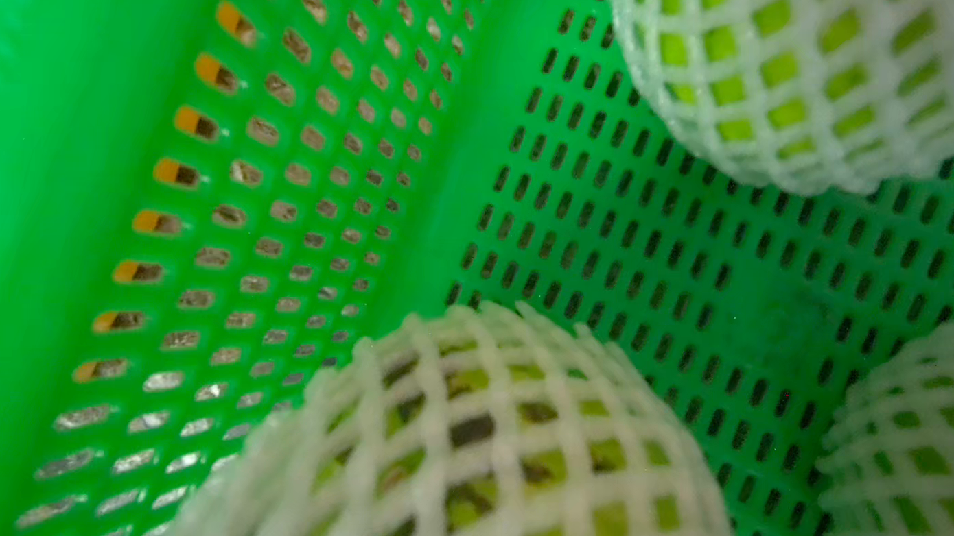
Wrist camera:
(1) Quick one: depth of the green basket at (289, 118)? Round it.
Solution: Estimated at 3 inches.
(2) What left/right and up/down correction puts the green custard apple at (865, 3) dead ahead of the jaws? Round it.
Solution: Shift 2 inches to the right and 4 inches up.
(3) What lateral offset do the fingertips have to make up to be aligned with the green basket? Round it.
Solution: Something like 1 inch to the left.
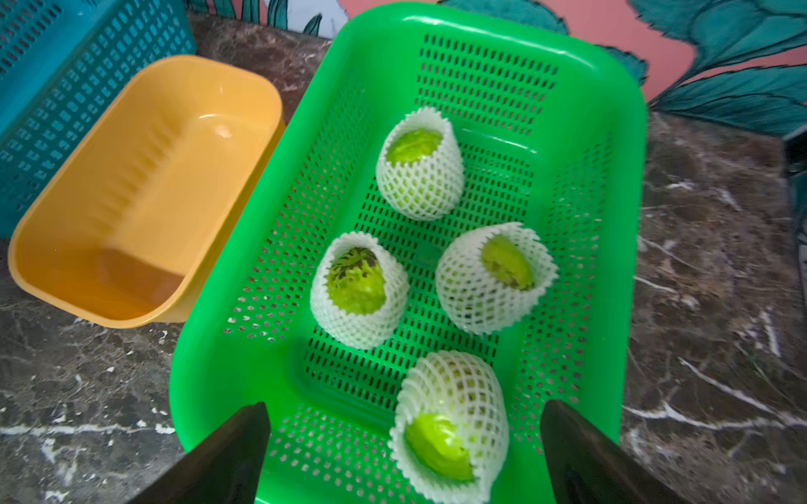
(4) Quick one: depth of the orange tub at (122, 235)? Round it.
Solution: Estimated at 12 inches.
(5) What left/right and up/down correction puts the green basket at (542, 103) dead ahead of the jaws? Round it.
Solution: Shift 6 inches to the right and 4 inches up.
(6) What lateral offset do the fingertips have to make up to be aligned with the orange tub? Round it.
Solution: Something like 12 inches to the left.
